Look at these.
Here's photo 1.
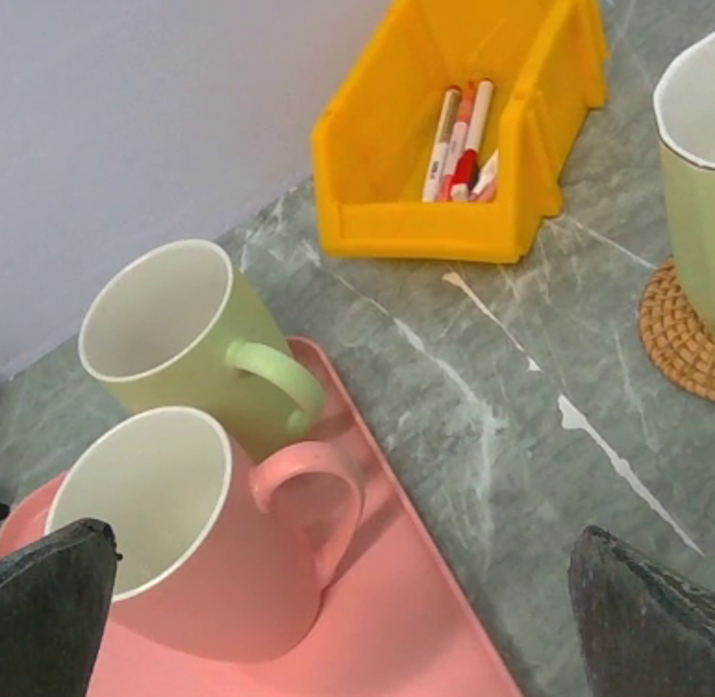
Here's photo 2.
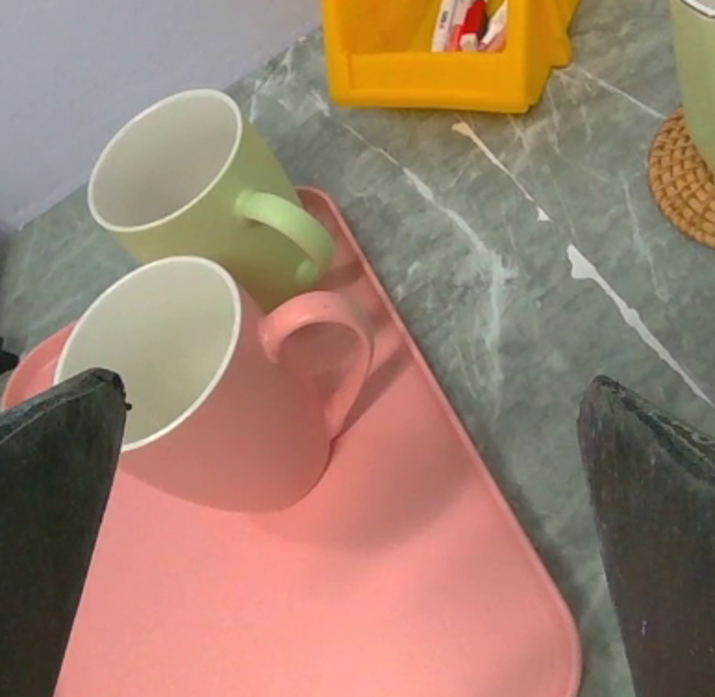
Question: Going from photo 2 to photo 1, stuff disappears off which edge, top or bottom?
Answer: bottom

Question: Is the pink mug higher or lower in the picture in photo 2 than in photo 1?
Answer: higher

